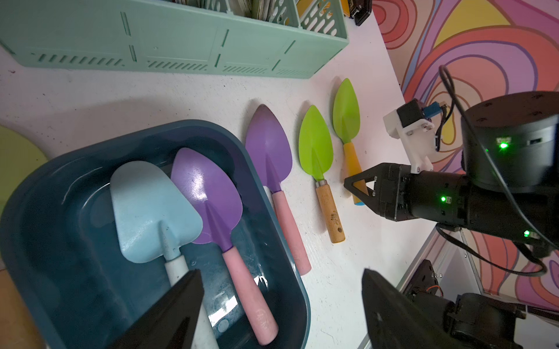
[INFO] viewer distance to the light blue shovel at (158, 220): 196 mm
[INFO] L/R of the pink handle at (288, 224) w.r.t. gripper: Right
[INFO] the dark teal storage box at (86, 292) left/right of gripper: Left
